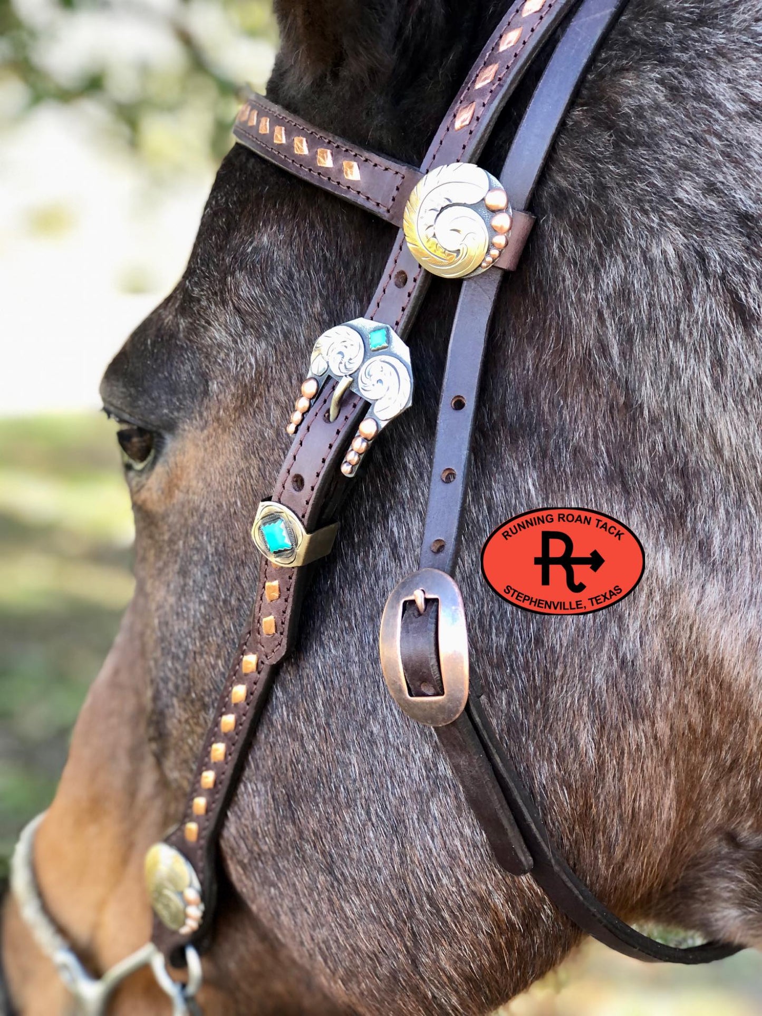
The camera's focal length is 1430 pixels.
[INFO] depth at the round german silver concho at (457, 221): 47.5 centimetres
[INFO] viewer distance to the copper oval buckle at (446, 647): 47.8 centimetres
[INFO] depth to the turquoise stone concho at (289, 536): 50.5 centimetres
